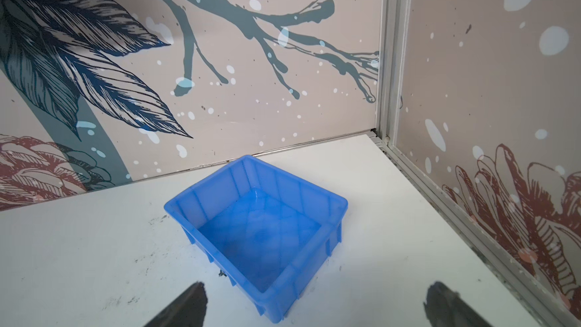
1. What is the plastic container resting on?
The container is resting on a white surface.
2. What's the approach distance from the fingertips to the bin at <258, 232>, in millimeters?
about 173 millimetres
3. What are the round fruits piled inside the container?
There are no fruits; it's empty.
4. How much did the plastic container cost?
The photo can't show what the container cost.
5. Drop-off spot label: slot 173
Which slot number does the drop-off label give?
The drop-off label gives slot 173.
